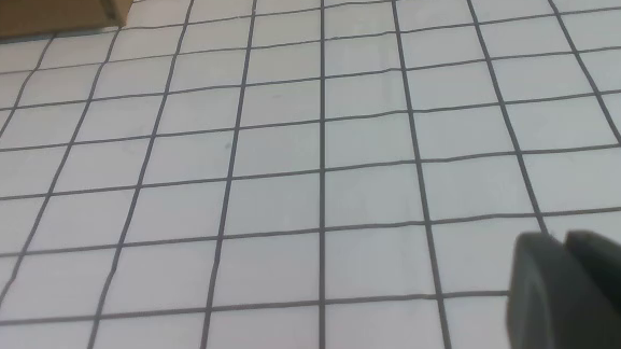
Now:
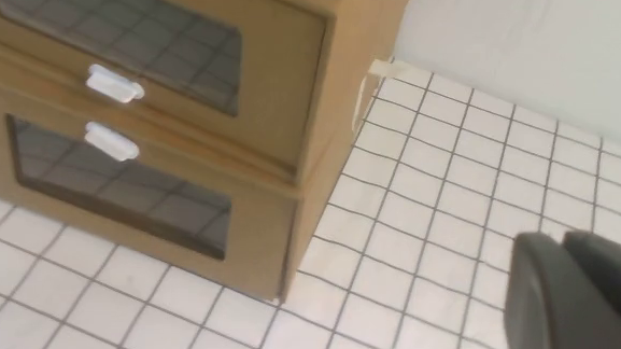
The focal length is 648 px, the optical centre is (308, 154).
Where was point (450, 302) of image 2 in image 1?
out of view
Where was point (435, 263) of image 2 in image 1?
out of view
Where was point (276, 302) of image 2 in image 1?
[114, 27]
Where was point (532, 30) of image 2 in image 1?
out of view
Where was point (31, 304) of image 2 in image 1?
out of view
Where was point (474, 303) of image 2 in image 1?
out of view
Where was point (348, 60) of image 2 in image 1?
out of view
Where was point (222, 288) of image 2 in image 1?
[51, 39]
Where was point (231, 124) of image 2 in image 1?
out of view
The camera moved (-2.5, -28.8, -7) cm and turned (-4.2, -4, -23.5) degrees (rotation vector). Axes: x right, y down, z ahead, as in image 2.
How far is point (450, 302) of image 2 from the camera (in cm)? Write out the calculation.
In image 1: out of view, so can't triangulate
Estimated depth ≈ 55.6 cm
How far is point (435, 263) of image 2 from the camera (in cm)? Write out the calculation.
In image 1: out of view, so can't triangulate
Estimated depth ≈ 58.3 cm
